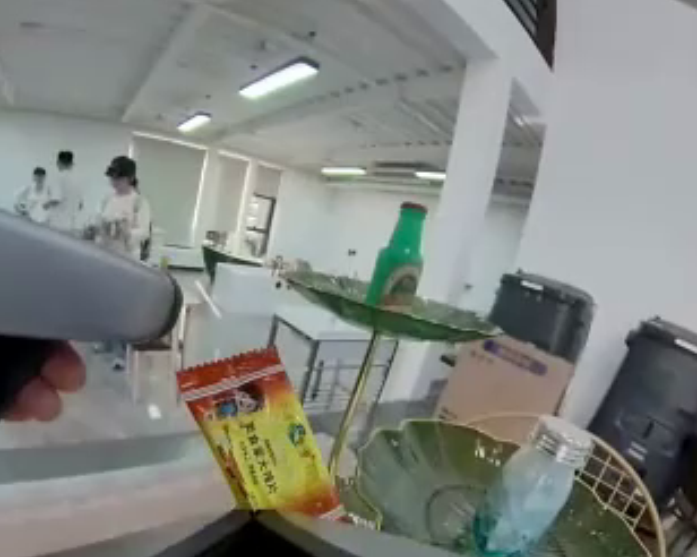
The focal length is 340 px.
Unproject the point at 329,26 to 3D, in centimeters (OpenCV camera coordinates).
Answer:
(-5.6, -193.9, 244.0)

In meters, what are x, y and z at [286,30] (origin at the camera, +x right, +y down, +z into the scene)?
(-0.397, -2.021, 2.535)

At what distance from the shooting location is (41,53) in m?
2.479

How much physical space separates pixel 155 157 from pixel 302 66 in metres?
3.871

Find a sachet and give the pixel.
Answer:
(261, 429)

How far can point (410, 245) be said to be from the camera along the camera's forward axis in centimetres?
25.4

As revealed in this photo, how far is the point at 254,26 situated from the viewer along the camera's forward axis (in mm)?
2333

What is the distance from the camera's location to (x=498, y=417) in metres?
1.822

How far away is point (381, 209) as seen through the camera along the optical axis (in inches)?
246.35

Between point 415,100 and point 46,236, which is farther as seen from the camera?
point 415,100

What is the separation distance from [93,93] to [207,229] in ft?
9.045

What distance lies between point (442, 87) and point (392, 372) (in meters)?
2.404

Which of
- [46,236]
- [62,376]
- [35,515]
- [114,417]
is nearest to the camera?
[46,236]

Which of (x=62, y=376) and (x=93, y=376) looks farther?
(x=93, y=376)

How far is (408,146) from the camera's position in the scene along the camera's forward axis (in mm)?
5038

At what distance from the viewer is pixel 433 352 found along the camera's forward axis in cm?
233.6

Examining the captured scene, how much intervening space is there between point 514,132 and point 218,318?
400.2cm

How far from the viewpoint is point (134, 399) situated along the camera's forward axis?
1.852 meters
